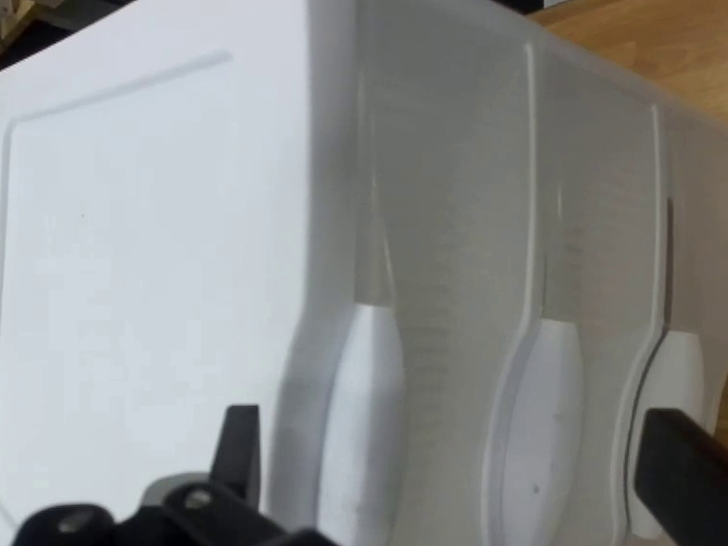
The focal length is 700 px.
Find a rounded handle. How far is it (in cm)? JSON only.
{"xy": [363, 430], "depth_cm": 18.0}
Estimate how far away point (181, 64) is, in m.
0.238
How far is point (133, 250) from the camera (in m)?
0.269
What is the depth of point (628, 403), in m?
0.262
